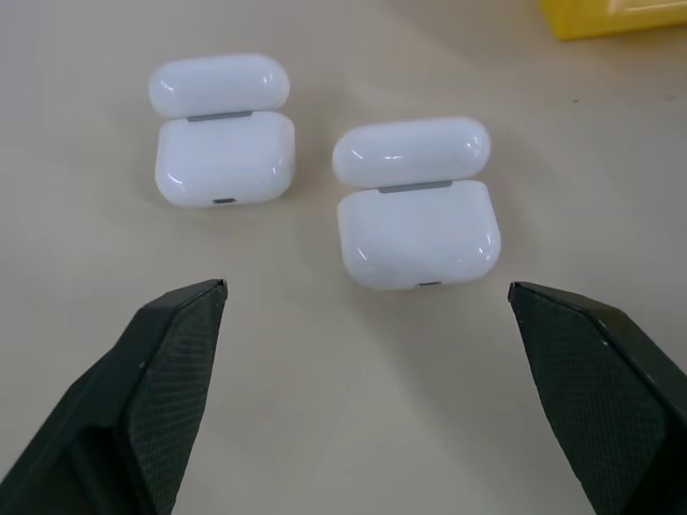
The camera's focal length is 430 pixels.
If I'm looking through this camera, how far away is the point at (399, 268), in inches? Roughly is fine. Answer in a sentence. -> The point at (399, 268) appears at a camera distance of 5 in.
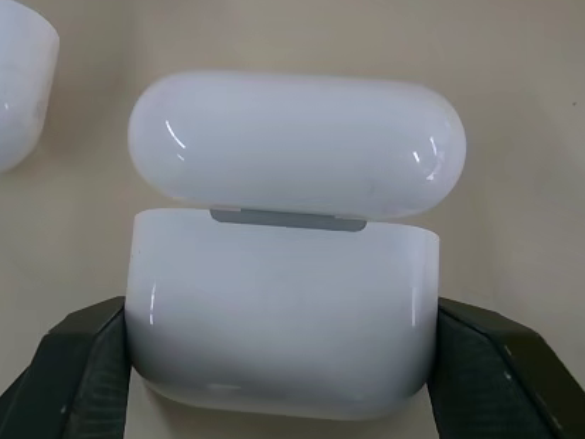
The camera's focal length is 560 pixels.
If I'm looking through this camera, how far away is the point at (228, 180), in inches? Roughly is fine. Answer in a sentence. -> The point at (228, 180) appears at a camera distance of 3 in.
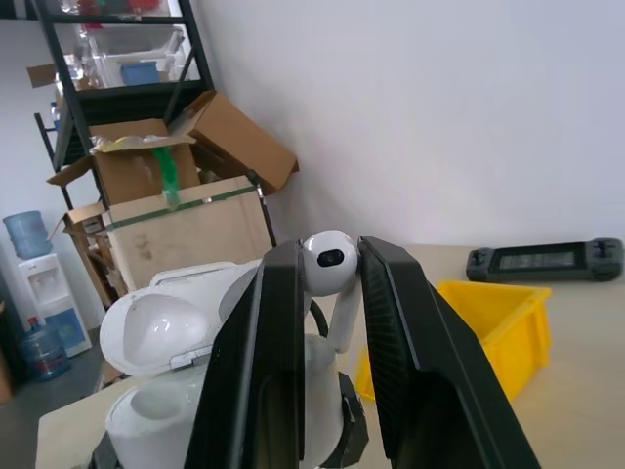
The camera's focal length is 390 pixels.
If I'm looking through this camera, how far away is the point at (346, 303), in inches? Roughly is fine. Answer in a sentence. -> The point at (346, 303) appears at a camera distance of 4 in.
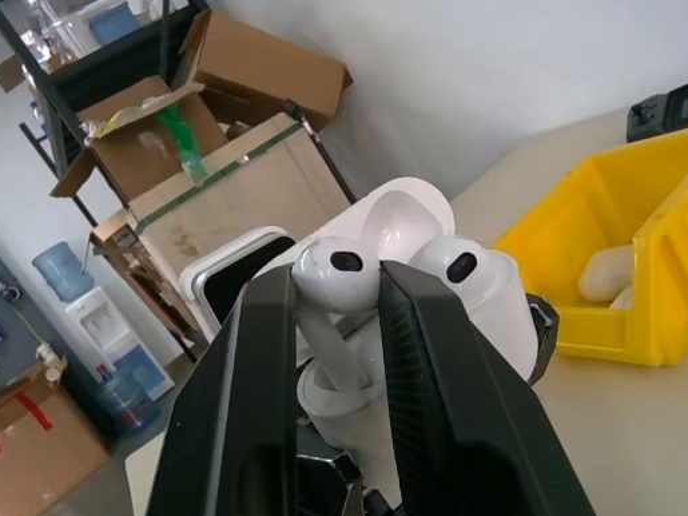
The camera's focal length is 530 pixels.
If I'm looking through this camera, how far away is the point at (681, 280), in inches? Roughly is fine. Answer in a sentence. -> The point at (681, 280) appears at a camera distance of 12 in.
